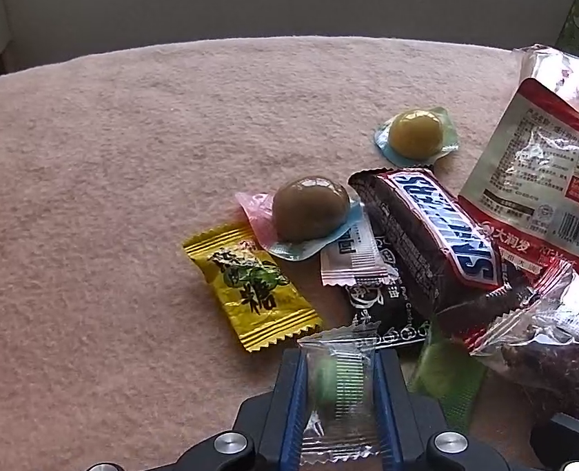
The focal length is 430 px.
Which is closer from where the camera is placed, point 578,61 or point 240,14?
point 578,61

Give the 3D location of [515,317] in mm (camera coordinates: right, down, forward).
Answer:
(68, 25, 114)

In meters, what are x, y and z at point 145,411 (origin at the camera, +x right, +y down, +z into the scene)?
(-0.044, 0.051, 0.113)

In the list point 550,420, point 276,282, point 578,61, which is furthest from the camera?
point 578,61

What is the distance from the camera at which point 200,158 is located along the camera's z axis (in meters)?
0.184

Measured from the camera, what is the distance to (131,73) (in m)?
0.230

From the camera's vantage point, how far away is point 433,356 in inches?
4.75

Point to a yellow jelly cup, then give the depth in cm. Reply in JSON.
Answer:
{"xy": [415, 133], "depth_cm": 18.5}

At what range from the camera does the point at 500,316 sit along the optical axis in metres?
0.115

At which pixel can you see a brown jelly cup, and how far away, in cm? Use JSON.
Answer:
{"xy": [310, 206], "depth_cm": 14.7}

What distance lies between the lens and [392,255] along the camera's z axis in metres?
0.144

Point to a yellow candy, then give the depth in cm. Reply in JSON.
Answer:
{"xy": [251, 284], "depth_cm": 13.6}

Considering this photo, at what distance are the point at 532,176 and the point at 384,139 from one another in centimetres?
7.3

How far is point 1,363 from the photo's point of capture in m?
0.117

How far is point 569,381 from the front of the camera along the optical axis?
0.097 metres

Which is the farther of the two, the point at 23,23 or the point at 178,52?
the point at 23,23

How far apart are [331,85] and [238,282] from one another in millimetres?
142

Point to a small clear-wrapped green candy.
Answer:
(338, 393)

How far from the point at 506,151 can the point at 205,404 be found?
168 mm

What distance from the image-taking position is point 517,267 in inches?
6.12

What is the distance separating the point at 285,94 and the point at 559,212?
0.150 meters
